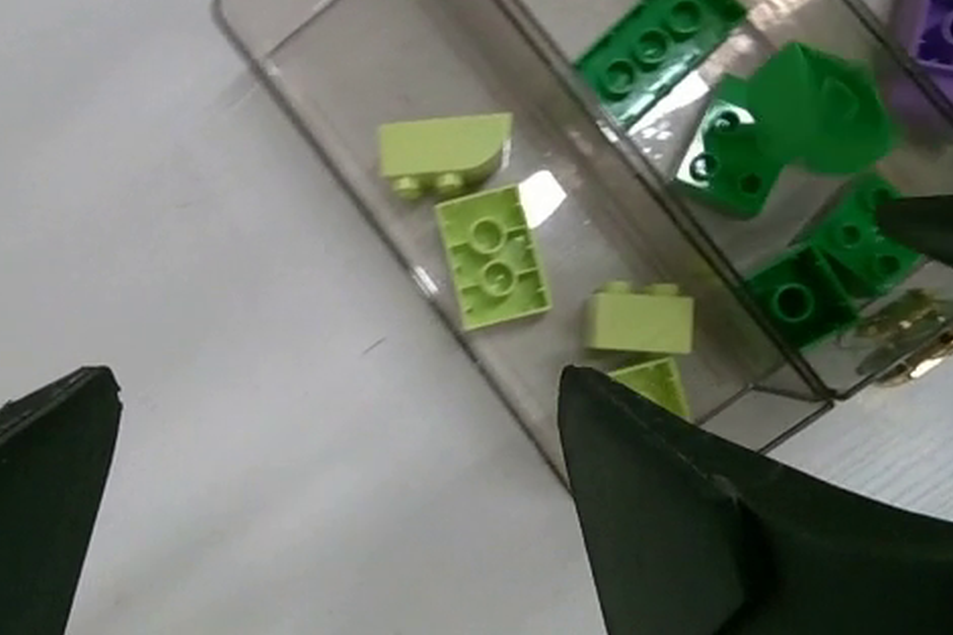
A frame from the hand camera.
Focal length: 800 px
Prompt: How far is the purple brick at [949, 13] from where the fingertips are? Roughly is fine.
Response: Approx. 0.26 m.

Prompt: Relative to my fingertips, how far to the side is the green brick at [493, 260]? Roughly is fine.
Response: Right 0.05 m.

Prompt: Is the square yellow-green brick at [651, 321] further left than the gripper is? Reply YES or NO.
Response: NO.

